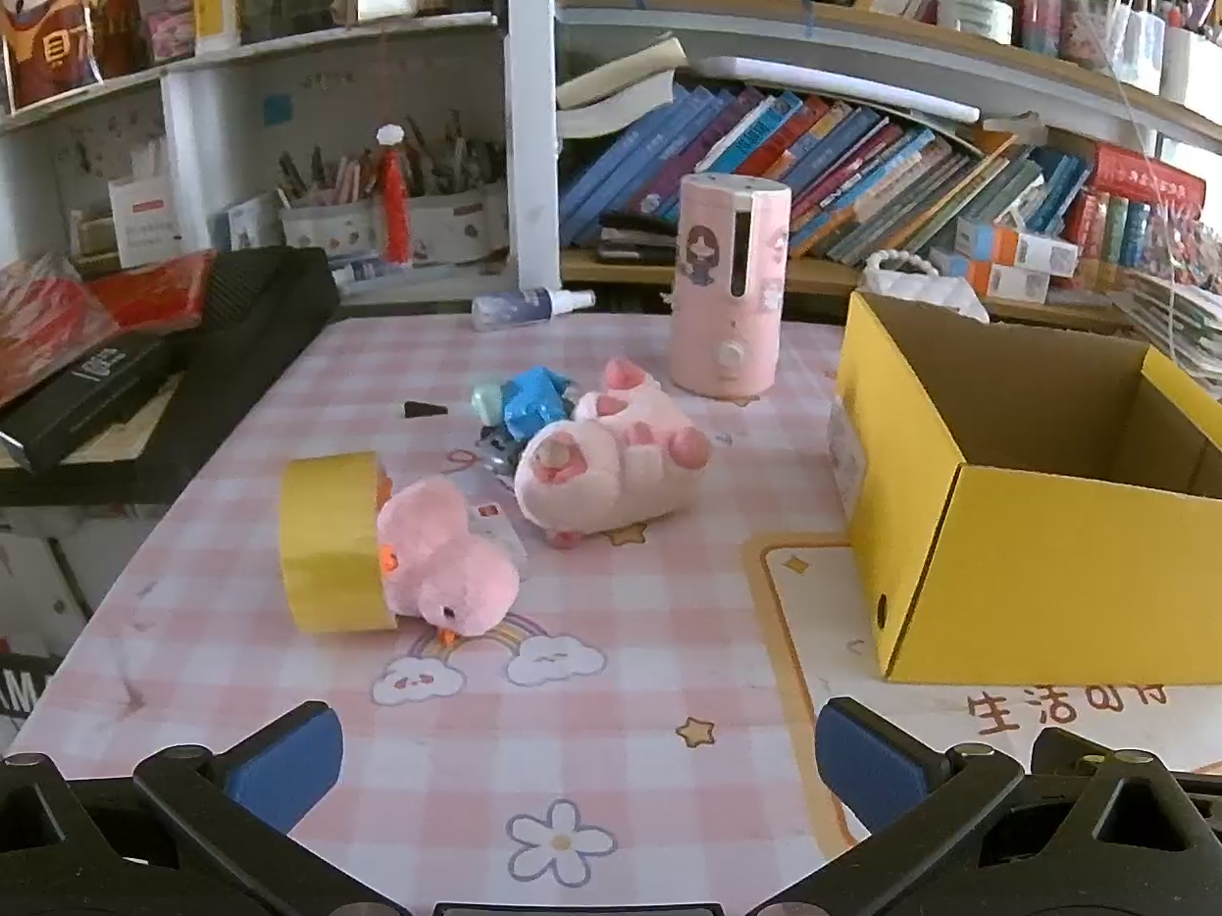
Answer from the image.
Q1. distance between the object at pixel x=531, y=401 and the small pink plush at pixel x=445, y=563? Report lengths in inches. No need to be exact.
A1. 5

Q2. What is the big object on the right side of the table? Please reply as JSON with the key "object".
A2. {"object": "open yellow cardboard box"}

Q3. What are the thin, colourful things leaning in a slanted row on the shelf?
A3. Books

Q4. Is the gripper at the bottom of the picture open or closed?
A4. The gripper is open.

